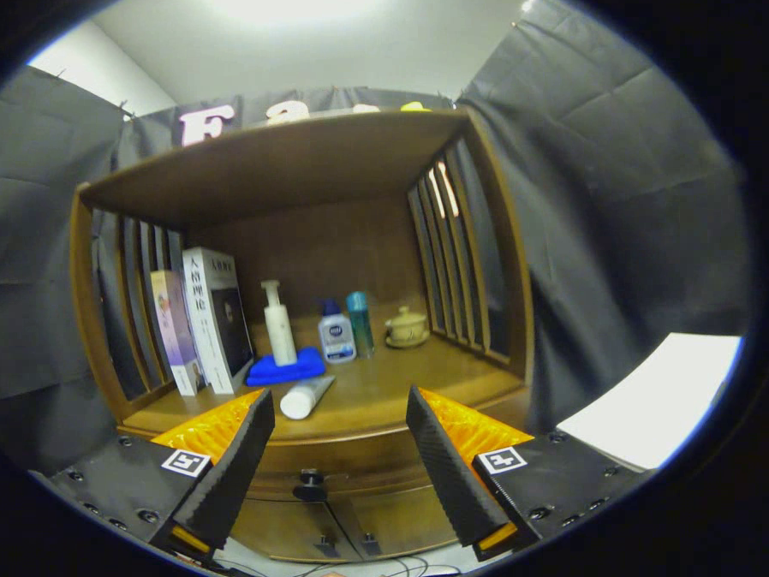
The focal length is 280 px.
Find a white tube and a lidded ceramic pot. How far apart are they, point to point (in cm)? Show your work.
White tube: at (306, 398), depth ≈ 30.0 cm
Lidded ceramic pot: at (406, 329), depth ≈ 50.6 cm
Offset across the image ≈ 16.9 cm
Depth offset = 50.6 - 30.0 = 20.6 cm
Straight-line distance = √(offset across the image² + depth offset²) = √(16.9² + 20.6²) = 26.6 cm
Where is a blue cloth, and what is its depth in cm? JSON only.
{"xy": [276, 374], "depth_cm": 43.1}
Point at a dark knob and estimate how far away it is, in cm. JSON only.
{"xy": [308, 479], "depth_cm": 24.3}
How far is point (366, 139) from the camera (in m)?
0.32
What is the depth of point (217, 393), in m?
0.39
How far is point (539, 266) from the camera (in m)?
0.81
